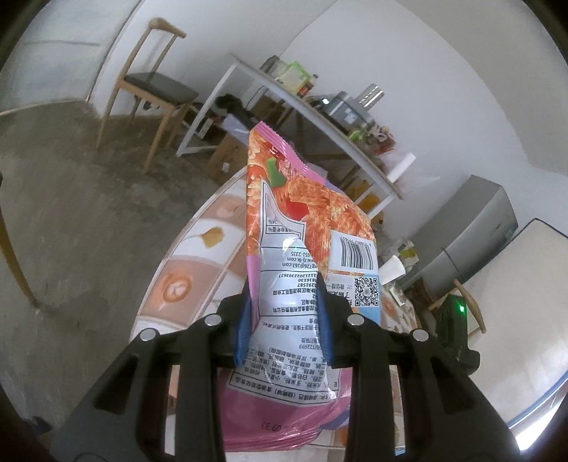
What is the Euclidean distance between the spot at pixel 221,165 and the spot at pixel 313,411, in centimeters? around 136.5cm
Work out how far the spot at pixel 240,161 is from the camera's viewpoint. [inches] around 50.3in
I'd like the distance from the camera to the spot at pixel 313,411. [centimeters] around 7.3cm
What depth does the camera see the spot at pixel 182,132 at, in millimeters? around 1448mm
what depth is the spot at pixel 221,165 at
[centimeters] around 128.8cm
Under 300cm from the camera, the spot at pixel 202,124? yes
